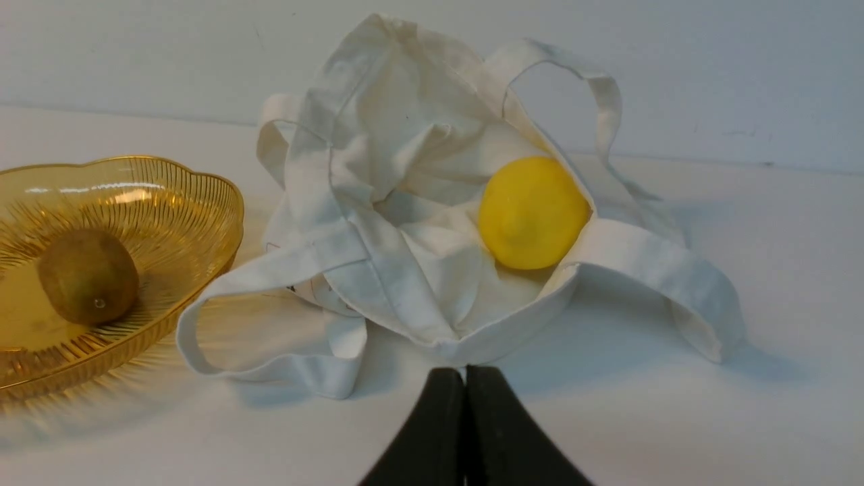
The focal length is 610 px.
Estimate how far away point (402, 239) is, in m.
0.35
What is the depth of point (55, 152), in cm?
60.4
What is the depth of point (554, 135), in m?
0.58
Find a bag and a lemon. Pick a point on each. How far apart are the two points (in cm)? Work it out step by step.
Bag: pixel (409, 120), depth ≈ 46.8 cm
Lemon: pixel (535, 210), depth ≈ 33.8 cm
Difference across the image ≈ 11.0 cm
Depth difference = 46.8 - 33.8 = 13.0 cm
Total distance = √(difference across the image² + depth difference²) = √(11.0² + 13.0²) = 17.0 cm
